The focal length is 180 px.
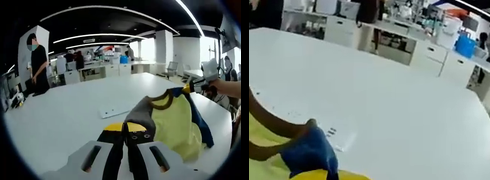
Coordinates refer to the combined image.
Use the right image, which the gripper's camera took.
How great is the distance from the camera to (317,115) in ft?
1.136

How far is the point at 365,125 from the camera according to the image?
0.358 metres

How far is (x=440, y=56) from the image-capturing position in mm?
1897

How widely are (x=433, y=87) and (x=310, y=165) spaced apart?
610 millimetres

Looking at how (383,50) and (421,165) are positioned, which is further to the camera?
(383,50)

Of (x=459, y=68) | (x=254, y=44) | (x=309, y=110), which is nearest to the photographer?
(x=309, y=110)

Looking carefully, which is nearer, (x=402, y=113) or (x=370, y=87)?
(x=402, y=113)

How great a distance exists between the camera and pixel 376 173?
26.0 cm

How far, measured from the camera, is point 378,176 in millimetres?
254

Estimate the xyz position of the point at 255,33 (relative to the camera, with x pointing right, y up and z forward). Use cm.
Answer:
(-59.9, 31.5, 76.7)

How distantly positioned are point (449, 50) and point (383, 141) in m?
1.933

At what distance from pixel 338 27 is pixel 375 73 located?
169.2cm

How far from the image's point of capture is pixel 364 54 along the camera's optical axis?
0.806 meters

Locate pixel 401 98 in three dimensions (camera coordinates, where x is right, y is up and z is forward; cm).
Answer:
(9.4, -2.5, 50.4)

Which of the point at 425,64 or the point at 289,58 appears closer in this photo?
the point at 289,58

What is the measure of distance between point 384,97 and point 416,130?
0.140 meters

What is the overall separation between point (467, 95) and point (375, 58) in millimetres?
450

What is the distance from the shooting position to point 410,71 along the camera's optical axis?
742 mm

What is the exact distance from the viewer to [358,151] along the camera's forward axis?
11.48 inches

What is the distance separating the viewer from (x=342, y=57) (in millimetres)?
692

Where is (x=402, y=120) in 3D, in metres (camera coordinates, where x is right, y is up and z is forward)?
(0.081, -0.071, 0.410)

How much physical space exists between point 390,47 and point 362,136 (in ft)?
13.512

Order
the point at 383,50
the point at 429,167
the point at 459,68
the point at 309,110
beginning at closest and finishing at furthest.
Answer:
1. the point at 429,167
2. the point at 309,110
3. the point at 459,68
4. the point at 383,50
